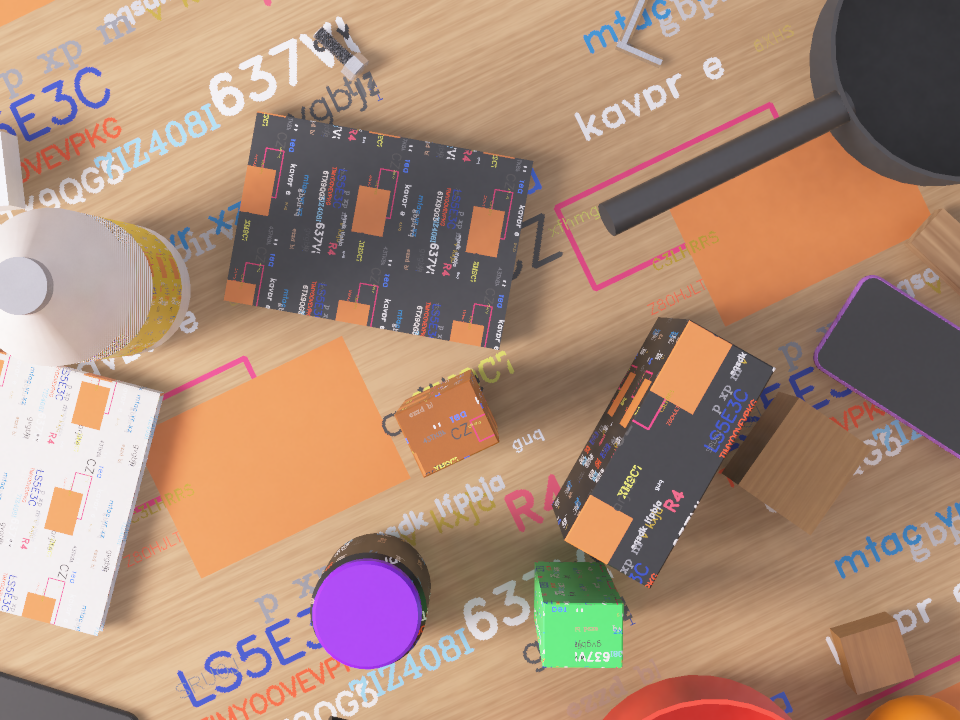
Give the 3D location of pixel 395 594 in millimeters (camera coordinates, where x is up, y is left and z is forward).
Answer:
(-143, 51, 1217)

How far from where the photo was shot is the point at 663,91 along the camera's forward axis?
1.337 meters

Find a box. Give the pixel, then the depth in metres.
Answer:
(447, 423), 1.159 metres

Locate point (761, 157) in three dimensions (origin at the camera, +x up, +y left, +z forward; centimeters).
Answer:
(12.5, -17.4, 123.4)

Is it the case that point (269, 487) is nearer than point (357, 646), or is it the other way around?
point (357, 646)

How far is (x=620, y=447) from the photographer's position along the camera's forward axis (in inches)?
44.90

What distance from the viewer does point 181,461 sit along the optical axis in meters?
1.343

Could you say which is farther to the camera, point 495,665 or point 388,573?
point 495,665

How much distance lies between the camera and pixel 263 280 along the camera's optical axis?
1317 millimetres

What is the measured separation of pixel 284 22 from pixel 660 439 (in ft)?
1.335

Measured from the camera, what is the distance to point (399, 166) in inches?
51.77

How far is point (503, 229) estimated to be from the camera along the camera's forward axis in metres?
1.316

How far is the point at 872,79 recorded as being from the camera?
133.2 cm

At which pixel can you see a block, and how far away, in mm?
[872,652], 1308 mm

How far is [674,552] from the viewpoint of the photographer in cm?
134.5

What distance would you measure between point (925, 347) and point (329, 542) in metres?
0.419

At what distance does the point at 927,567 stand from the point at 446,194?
0.409 meters

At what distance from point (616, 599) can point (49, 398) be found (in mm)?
410
